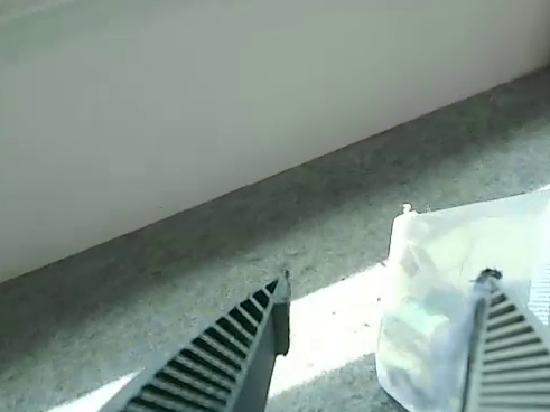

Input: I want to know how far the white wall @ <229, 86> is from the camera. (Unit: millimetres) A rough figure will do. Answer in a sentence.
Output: The image puts the white wall @ <229, 86> at a depth of 487 millimetres.
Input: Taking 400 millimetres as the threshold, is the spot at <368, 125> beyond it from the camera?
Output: yep
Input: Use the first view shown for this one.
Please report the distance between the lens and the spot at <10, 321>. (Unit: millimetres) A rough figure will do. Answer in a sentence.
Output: Judging by eye, the spot at <10, 321> is 481 millimetres from the camera.
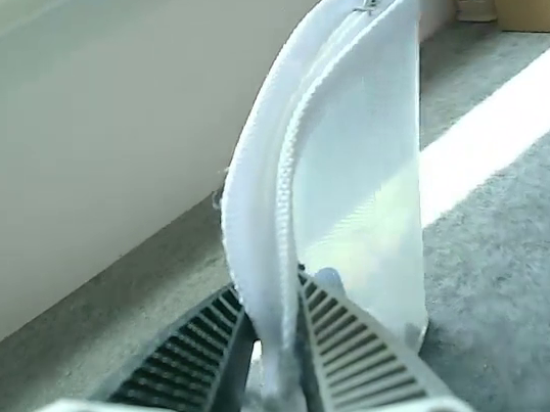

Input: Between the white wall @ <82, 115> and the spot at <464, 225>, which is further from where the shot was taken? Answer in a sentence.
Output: Depth comparison of the spot at <464, 225> and the white wall @ <82, 115>: the farther is the white wall @ <82, 115>.
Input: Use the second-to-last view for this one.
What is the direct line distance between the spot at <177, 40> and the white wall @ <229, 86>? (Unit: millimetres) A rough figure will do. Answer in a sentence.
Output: In the real scene, the spot at <177, 40> and the white wall @ <229, 86> are separated by 65 millimetres, point to point.
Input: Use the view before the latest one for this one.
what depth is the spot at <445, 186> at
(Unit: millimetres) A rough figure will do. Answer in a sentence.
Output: The camera sees the spot at <445, 186> at a depth of 490 millimetres.
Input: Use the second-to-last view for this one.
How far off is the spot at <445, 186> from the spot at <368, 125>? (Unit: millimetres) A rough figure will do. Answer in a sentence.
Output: The segment joining the spot at <368, 125> and the spot at <445, 186> has a length of 126 millimetres.
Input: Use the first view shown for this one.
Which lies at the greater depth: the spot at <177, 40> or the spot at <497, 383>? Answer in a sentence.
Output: Ranking the spot at <177, 40> and the spot at <497, 383> by depth, the farther comes out as the spot at <177, 40>.
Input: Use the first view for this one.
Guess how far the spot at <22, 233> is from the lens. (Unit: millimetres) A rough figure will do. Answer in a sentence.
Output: The camera is separated from the spot at <22, 233> by 502 millimetres.
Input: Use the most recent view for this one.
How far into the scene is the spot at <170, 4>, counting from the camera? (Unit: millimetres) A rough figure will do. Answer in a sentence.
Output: The camera depth at the spot at <170, 4> is 435 millimetres.
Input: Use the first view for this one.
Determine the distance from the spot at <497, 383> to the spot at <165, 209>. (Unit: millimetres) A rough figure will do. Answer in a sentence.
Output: Measured in 3D, the distance from the spot at <497, 383> to the spot at <165, 209> is 485 millimetres.
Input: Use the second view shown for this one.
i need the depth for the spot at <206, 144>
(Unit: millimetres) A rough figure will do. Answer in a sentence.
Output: The spot at <206, 144> is at a depth of 505 millimetres.
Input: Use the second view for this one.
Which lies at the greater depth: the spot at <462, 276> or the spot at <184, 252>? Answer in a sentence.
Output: Between the spot at <462, 276> and the spot at <184, 252>, the more distant from the lens is the spot at <184, 252>.
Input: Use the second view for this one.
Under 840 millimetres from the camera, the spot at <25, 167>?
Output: yep
